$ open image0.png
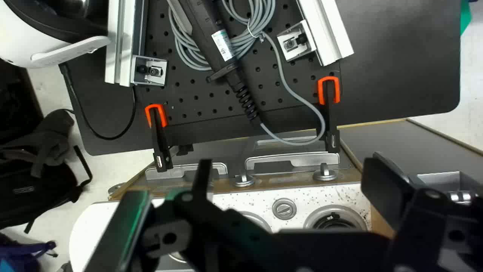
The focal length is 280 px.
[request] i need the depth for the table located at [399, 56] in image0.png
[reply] approx. 14.9 inches
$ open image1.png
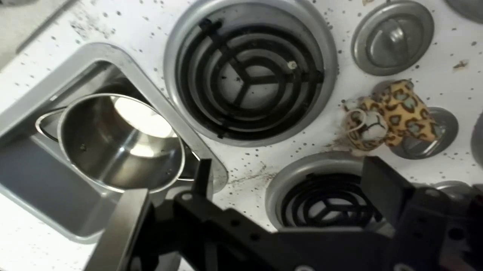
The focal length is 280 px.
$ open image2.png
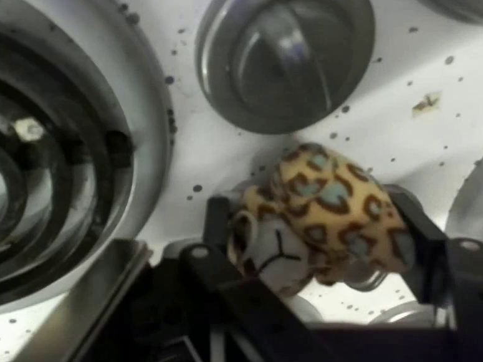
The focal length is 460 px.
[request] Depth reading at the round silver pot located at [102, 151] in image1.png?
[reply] approx. 12.2 inches
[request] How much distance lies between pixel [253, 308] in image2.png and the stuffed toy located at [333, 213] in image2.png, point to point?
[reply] approx. 2.1 inches
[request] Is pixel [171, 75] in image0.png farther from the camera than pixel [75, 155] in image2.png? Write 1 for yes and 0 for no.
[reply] 1
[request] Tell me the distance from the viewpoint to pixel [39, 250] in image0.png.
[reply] approx. 56.0 inches
